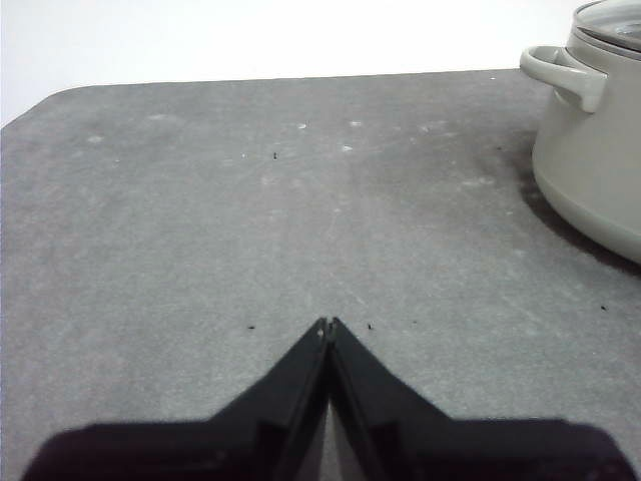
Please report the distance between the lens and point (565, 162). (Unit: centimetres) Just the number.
33

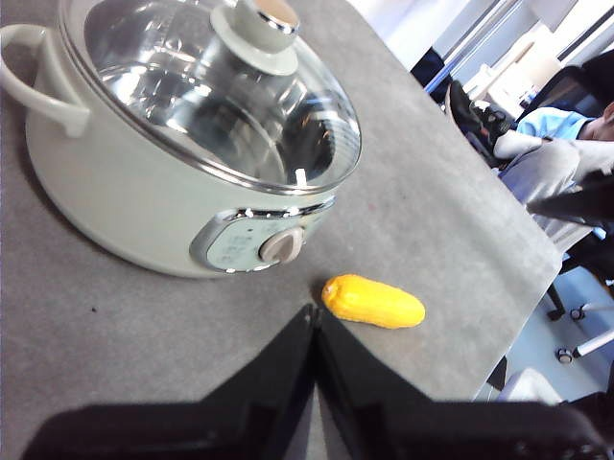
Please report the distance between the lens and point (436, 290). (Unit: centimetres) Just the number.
57

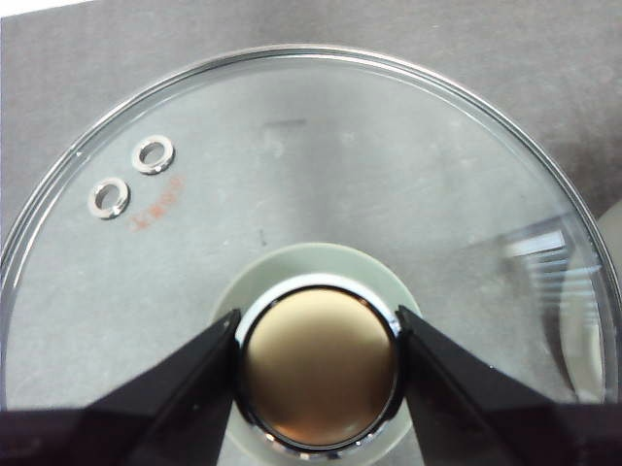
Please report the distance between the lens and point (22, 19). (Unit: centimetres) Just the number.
48

